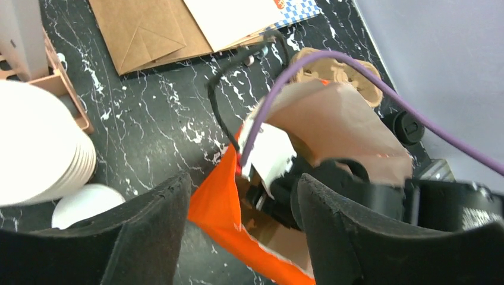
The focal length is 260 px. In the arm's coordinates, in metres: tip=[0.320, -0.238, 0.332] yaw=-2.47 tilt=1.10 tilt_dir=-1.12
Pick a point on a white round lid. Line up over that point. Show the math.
White round lid: at (39, 133)
Spot straight below the gripper: (171, 184)
Gap right in the image ≈ -0.125 m
Gap up in the image ≈ 0.031 m
Image right, in the arm's axes = (cos(yaw), sin(yaw)) = (cos(-2.47), sin(-2.47)) = (-0.783, -0.622)
Image up, in the arm's axes = (-sin(yaw), cos(yaw)) = (0.622, -0.783)
Move = gap right × image right + gap up × image up = -0.125 × (-0.783, -0.622) + 0.031 × (0.622, -0.783) = (0.117, 0.053) m
Target = tip + move = (0.320, -0.238) + (0.117, 0.053) = (0.437, -0.185) m
Length of the move = √(0.117² + 0.053²) = 0.128 m
Lined up to begin with (within 0.02 m)? 0.128 ≥ 0.02, so no
